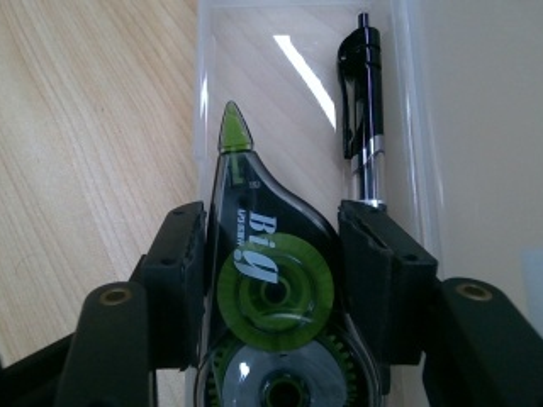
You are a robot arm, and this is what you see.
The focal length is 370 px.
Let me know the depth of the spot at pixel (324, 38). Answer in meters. 0.151m
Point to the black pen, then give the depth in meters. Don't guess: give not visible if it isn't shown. (360, 94), 0.139m
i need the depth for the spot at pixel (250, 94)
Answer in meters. 0.145m
